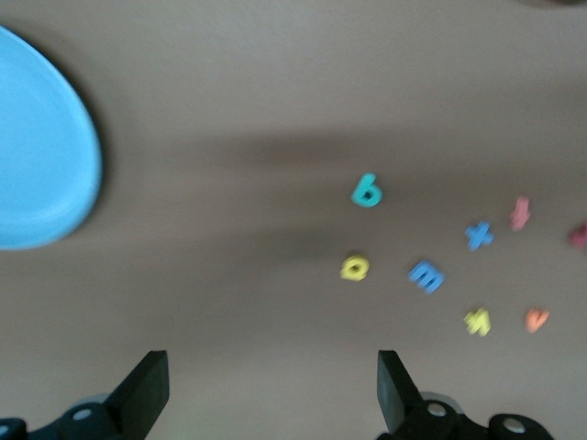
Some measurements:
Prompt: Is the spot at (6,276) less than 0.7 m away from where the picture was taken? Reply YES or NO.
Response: YES

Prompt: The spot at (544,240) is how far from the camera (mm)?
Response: about 403 mm

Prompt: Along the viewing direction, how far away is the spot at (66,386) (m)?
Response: about 0.434 m

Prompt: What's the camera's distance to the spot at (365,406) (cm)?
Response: about 48.5 cm

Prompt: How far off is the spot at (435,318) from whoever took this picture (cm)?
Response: about 43.6 cm

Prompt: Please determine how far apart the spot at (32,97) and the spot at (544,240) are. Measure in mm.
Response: about 536 mm

